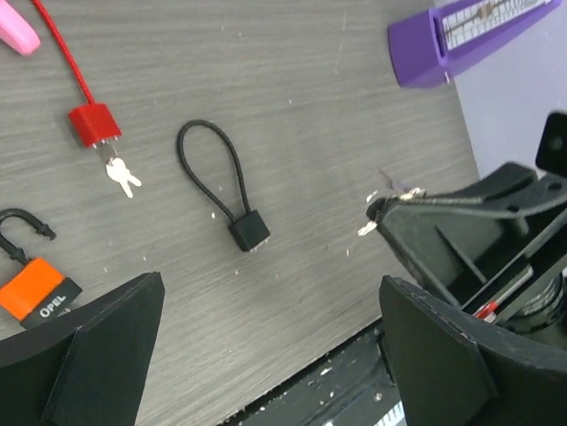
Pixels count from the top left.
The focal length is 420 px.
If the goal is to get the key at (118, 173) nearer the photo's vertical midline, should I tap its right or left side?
left

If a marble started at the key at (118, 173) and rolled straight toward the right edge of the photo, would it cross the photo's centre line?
yes

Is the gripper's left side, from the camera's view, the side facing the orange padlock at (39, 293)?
yes

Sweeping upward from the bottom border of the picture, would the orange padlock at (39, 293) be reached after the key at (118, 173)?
no

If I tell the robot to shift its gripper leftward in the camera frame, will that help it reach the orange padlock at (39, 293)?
yes

